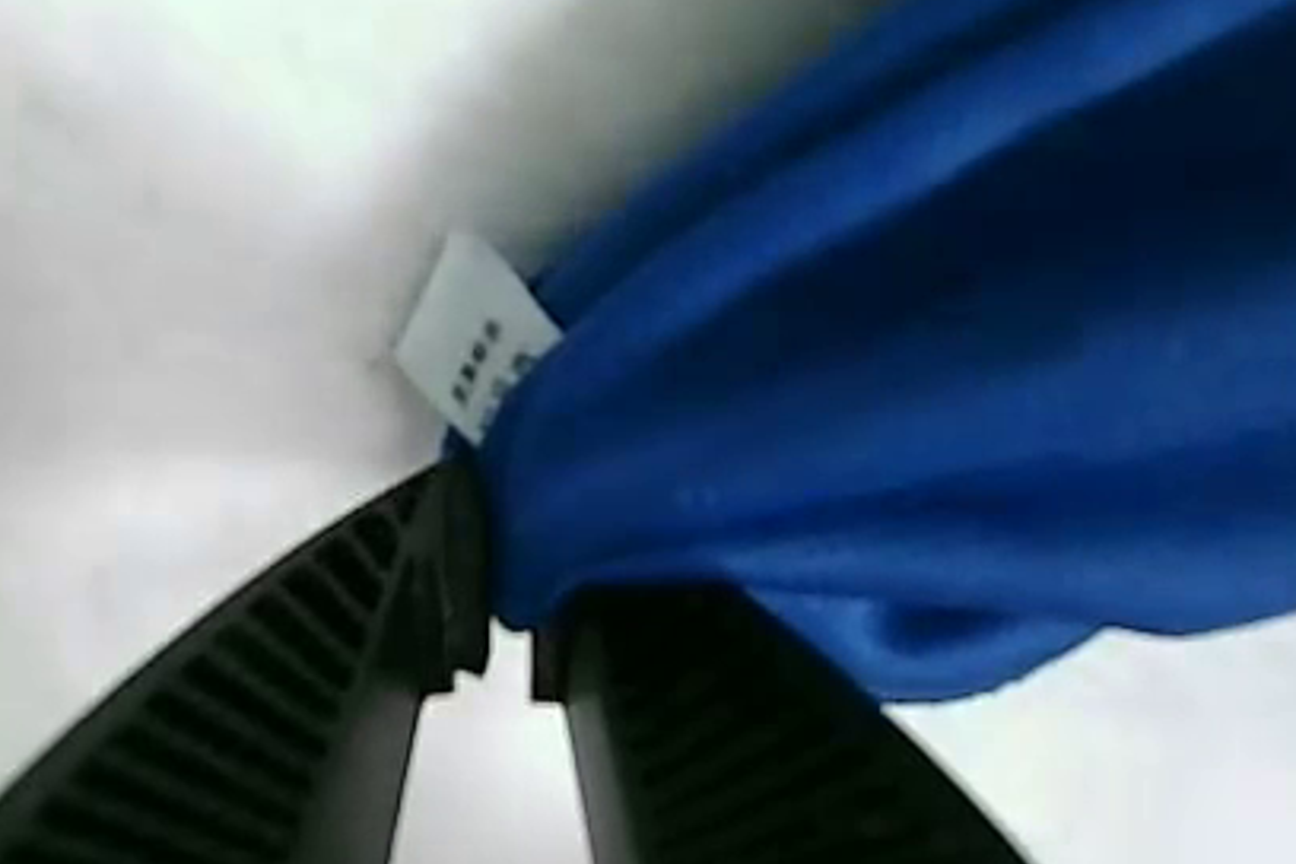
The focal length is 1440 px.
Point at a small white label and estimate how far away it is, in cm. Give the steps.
Position in the image: (474, 344)
Endpoints: (417, 297), (524, 377)
Size in the image = √((524 - 417)² + (377 - 297)²) = 134 px
Real size ≈ 1.1 cm
Depth = focal length · real size / size in the image = 1440 · 1.1 / 134 = 11.8 cm
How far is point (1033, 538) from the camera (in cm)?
11.2
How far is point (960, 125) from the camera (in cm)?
10.5
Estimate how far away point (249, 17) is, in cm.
10.8
